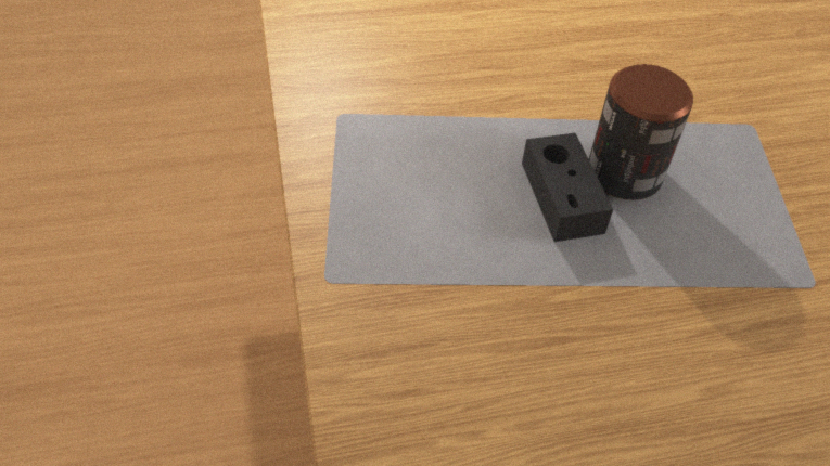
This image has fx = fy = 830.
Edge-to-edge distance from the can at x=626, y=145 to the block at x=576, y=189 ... 0.009 m
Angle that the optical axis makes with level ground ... 51°
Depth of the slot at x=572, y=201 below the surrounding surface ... 0.012 m
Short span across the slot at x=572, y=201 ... 0.008 m
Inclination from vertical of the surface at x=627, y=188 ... 0°
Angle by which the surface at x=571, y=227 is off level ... 90°
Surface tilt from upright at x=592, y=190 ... 90°
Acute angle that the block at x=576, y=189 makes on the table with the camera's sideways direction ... 77°
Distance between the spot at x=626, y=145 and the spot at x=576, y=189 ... 0.058 m
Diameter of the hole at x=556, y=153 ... 0.025 m
